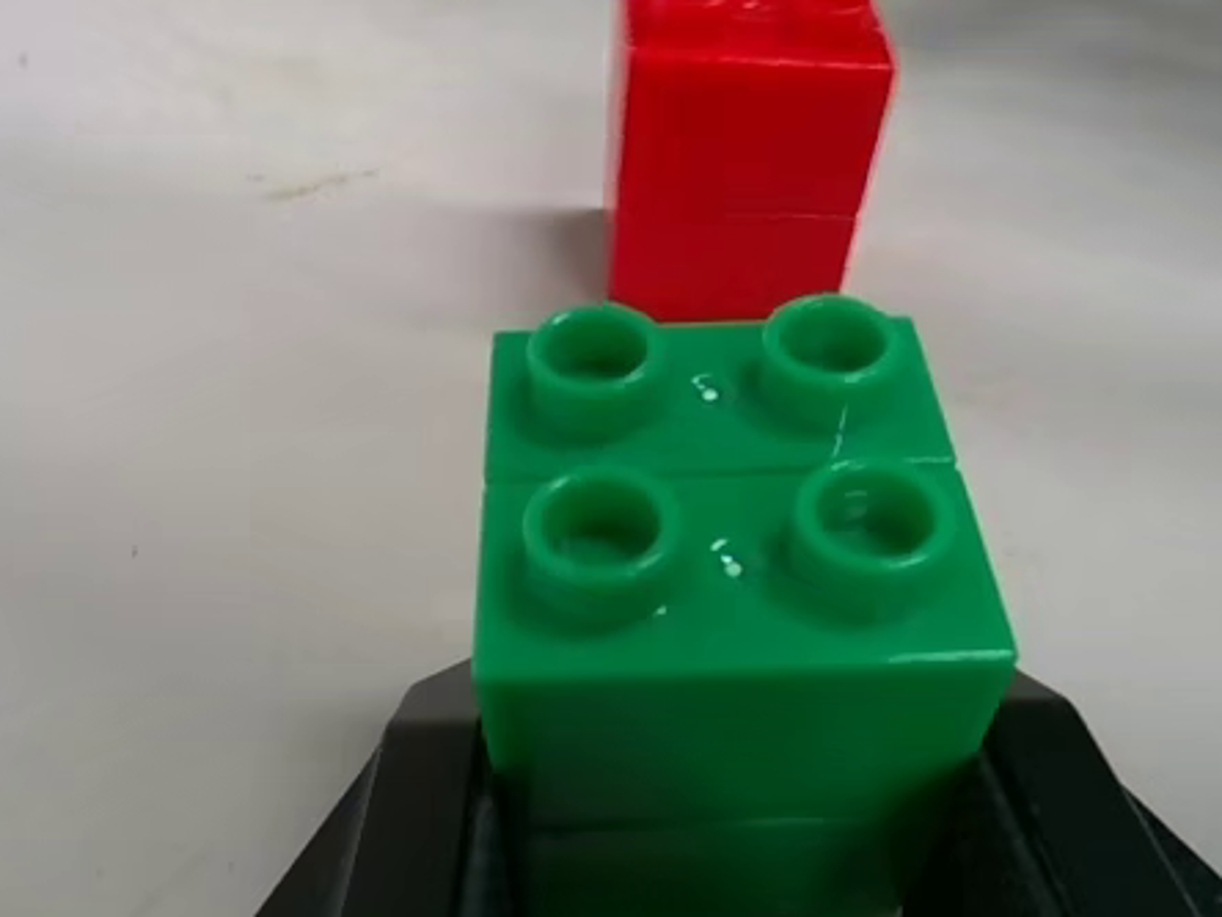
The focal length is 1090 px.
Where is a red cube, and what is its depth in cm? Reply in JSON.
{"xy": [749, 125], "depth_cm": 11.8}
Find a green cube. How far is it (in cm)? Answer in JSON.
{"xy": [738, 590], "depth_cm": 7.1}
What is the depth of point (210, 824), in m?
0.092
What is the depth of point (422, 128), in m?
0.167
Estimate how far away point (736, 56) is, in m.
0.113
